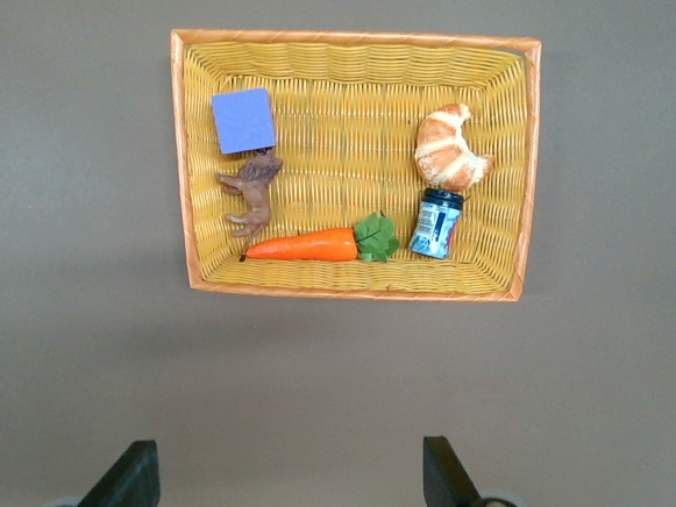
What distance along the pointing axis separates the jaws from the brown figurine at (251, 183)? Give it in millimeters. It's 388 mm.
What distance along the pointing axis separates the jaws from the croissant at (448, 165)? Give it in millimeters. It's 365 mm.
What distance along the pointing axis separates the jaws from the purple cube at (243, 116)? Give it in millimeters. It's 346 mm.
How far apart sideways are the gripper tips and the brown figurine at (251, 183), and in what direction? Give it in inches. Something like 2.7 in to the left.
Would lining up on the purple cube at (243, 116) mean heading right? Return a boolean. False
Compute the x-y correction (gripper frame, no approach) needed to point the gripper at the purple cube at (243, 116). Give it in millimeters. You'd move 71 mm to the left and 198 mm up.
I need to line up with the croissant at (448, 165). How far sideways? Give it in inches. Around 6.2 in to the right.
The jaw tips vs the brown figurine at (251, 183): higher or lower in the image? In the image, the jaw tips appear lower than the brown figurine at (251, 183).
